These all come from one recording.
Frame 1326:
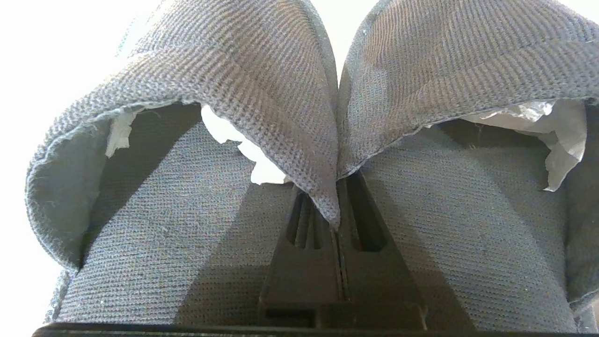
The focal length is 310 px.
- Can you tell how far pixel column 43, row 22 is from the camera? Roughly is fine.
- 0.39 m
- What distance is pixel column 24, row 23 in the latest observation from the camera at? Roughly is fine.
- 0.39 m
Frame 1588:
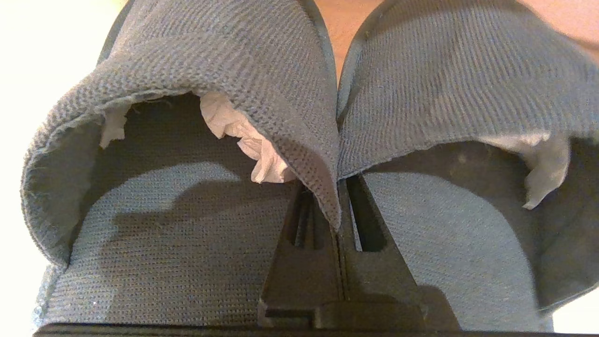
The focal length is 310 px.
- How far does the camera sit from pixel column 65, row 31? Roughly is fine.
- 0.43 m
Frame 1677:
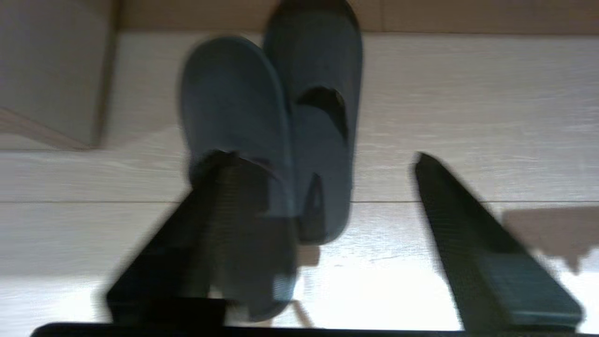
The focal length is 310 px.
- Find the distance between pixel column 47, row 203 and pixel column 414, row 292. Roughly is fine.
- 0.40 m
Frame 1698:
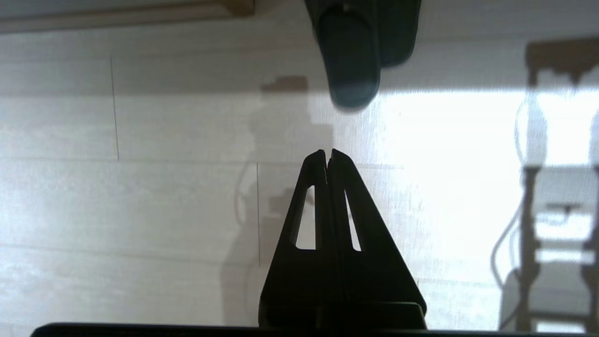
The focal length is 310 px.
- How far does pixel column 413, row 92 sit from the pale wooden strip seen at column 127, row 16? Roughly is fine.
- 0.49 m
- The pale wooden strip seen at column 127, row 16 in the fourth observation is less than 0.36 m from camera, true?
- No
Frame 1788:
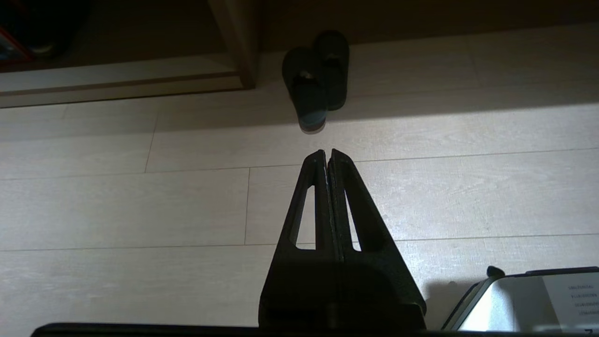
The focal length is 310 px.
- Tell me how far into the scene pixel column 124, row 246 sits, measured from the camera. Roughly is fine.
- 0.73 m
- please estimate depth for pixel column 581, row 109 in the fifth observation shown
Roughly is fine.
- 0.75 m
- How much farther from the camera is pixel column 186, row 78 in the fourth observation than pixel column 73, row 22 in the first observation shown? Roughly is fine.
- 0.17 m
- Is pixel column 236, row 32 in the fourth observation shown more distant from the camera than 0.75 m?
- No
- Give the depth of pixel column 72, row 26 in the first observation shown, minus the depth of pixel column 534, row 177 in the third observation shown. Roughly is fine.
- 0.06 m
